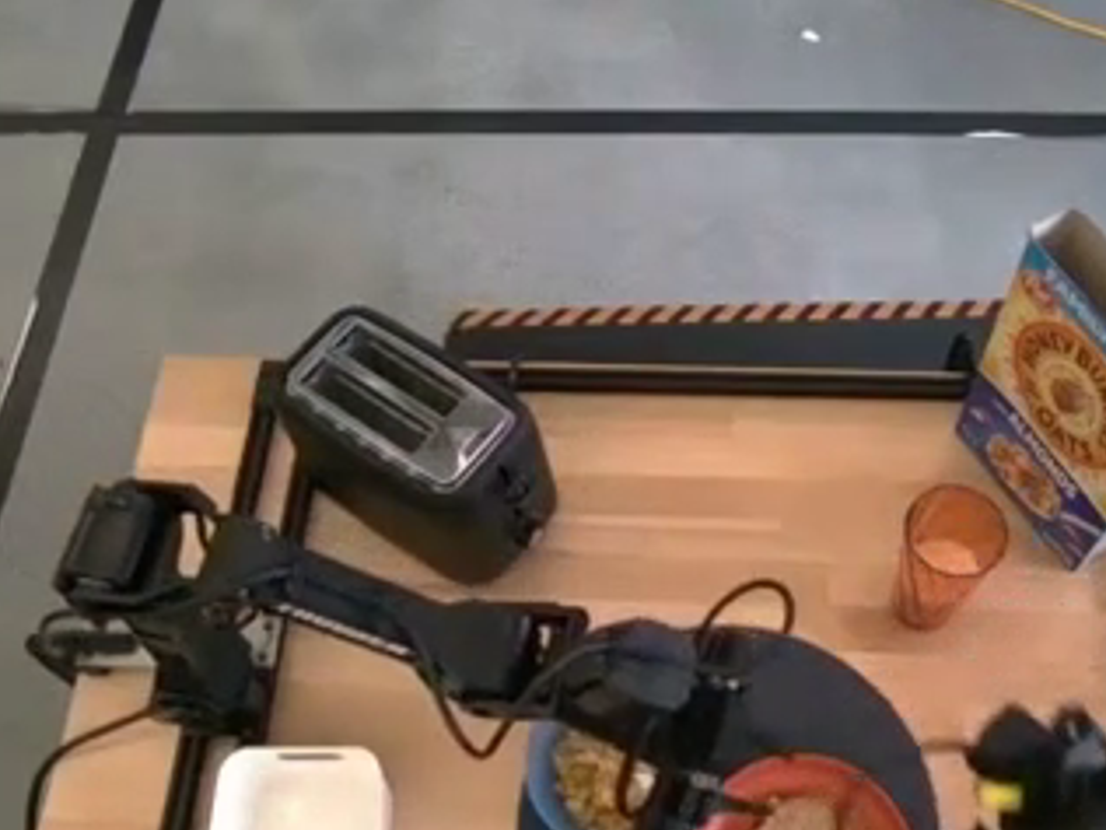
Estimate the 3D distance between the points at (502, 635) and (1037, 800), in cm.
38.0
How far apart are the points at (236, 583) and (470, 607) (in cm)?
15.2
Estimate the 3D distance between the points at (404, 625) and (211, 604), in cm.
11.7
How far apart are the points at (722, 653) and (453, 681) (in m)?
0.209
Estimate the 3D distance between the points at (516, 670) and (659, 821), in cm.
15.6
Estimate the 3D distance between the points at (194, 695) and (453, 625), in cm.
29.5
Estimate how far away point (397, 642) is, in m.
0.725
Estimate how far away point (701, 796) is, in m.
0.825
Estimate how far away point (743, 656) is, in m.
0.840
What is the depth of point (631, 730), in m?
0.802
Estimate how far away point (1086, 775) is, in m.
0.746
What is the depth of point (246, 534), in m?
0.682
